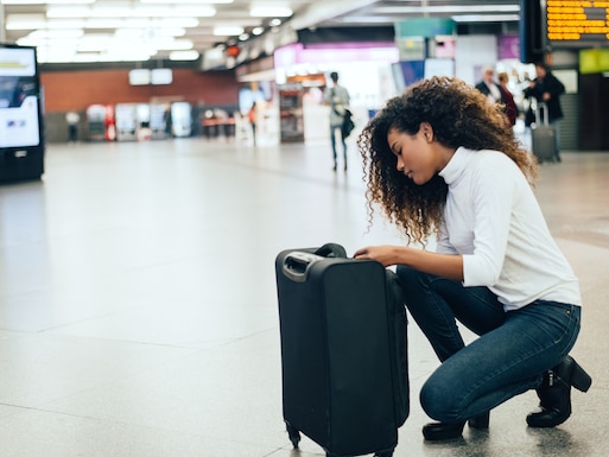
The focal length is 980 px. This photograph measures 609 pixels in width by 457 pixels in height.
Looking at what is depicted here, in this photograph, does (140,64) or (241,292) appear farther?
(140,64)

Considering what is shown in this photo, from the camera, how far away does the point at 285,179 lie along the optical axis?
584 inches

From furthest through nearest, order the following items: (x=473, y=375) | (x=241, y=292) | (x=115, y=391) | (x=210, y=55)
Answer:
(x=210, y=55) > (x=241, y=292) > (x=115, y=391) > (x=473, y=375)

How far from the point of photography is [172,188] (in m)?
14.0

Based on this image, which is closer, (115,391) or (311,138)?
(115,391)

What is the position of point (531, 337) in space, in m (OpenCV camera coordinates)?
(0.67, 0.32, 2.92)

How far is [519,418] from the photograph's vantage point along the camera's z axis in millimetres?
3257

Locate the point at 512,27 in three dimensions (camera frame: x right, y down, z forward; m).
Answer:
(7.15, -6.91, 33.94)

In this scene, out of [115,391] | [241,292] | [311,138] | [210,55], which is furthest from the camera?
[210,55]

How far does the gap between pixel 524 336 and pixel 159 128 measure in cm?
4704

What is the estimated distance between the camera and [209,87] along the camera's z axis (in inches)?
2081

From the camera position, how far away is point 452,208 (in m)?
3.04

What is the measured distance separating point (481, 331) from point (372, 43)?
102 feet

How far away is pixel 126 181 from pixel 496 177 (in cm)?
1386

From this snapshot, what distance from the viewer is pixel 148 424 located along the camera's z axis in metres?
3.31

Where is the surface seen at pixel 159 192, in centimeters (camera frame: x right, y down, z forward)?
(-196, -48, 1322)

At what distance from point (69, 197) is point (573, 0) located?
717 cm

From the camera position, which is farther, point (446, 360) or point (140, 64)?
point (140, 64)

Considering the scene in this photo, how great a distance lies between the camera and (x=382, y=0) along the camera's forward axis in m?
25.0

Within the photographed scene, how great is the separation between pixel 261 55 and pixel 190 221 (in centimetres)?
3102

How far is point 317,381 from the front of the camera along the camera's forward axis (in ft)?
9.05

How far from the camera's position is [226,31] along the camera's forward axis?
123 feet

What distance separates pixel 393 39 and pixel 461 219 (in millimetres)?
31440
